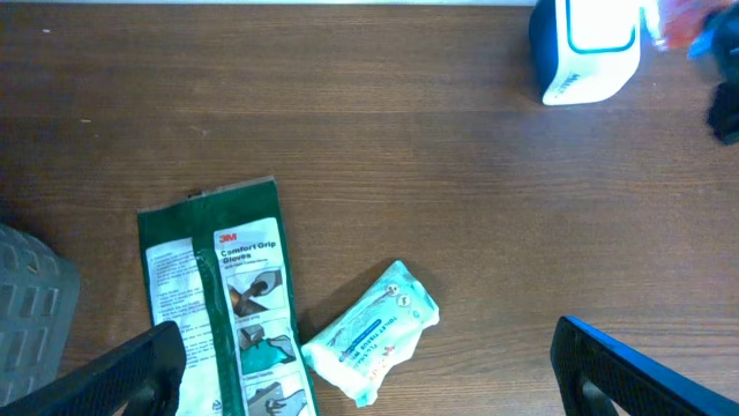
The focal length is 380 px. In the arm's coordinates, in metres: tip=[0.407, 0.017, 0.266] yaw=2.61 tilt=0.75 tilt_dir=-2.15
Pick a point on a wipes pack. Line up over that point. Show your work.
Wipes pack: pixel (367, 341)
Going straight down, the gripper lands at: (356, 326)
Gap right in the picture ≈ 0.010 m
Gap up in the picture ≈ -0.013 m
Picture right, in the arm's axes = (cos(yaw), sin(yaw)) = (cos(2.61), sin(2.61)) = (-0.862, 0.507)
Picture up, in the arm's axes = (-sin(yaw), cos(yaw)) = (-0.507, -0.862)
Move = gap right * picture right + gap up * picture up = 0.010 * (-0.862, 0.507) + (-0.013) * (-0.507, -0.862) = (-0.002, 0.016) m
Goal = tip + move = (0.407, 0.017) + (-0.002, 0.016) = (0.405, 0.033) m
Distance to move = sqrt((-0.002)^2 + 0.016^2) = 0.016 m
Lined up to begin with (within 0.02 m)? 0.016 < 0.02, so yes
